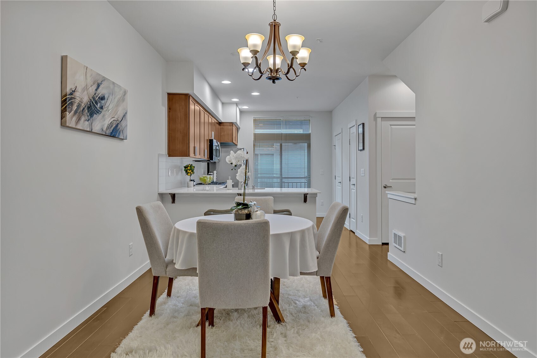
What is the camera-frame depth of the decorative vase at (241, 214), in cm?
225.4
